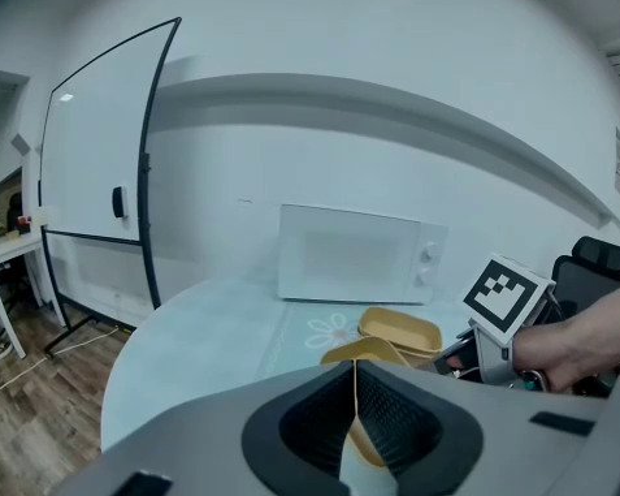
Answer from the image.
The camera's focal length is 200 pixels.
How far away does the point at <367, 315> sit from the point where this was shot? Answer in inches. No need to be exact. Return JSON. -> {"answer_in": 16}
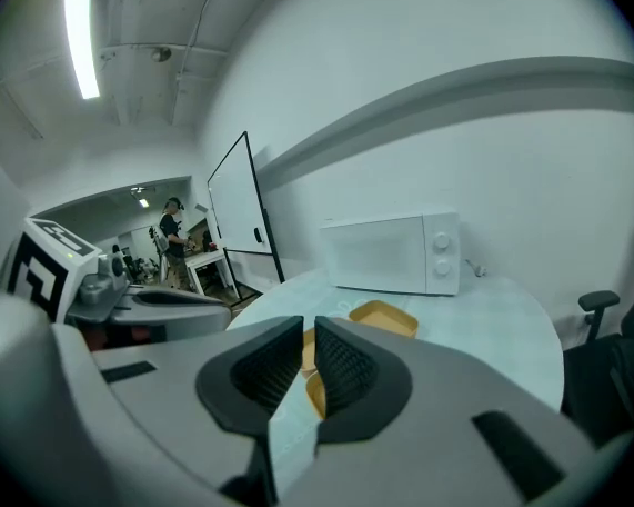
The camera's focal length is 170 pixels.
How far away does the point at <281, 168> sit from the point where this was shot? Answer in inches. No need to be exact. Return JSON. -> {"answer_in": 49}
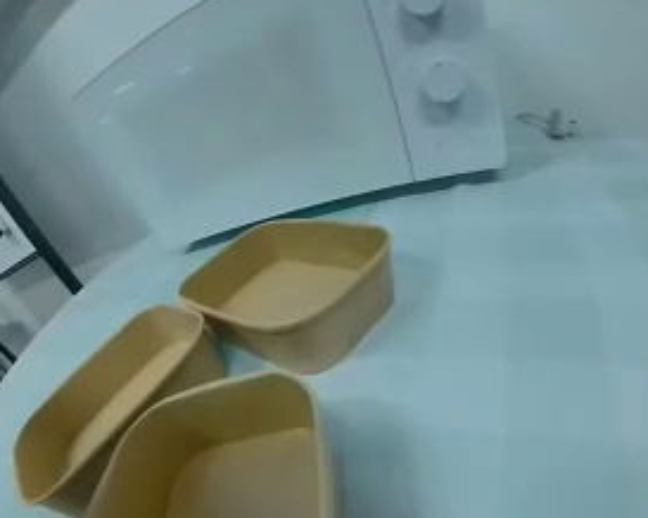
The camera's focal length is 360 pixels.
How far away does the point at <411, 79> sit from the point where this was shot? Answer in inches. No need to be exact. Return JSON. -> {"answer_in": 13}
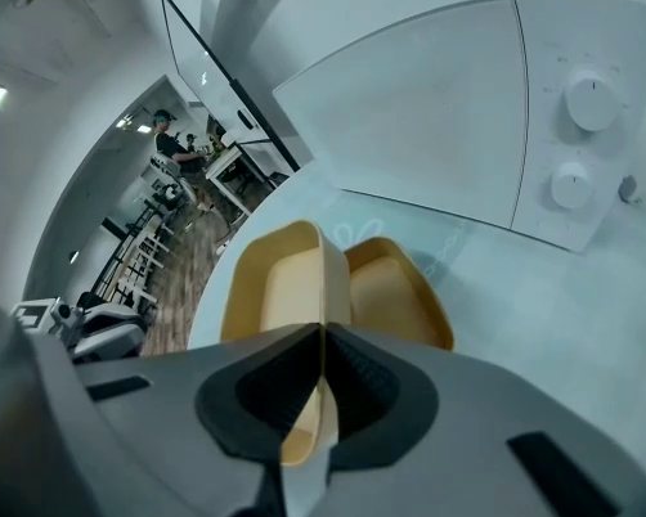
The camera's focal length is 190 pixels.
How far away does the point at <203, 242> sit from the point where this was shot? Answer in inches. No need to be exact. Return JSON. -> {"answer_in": 115}
